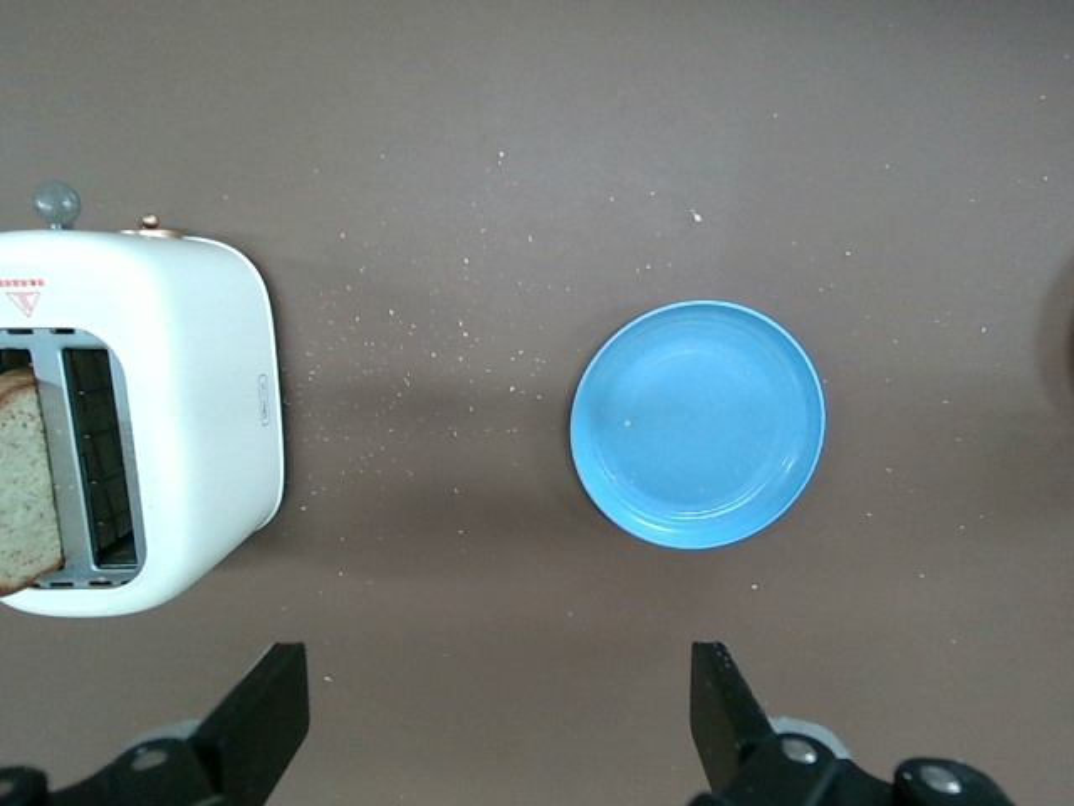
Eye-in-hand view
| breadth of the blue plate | 19.9 centimeters |
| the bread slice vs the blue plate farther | The blue plate |
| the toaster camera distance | 34.5 centimeters |
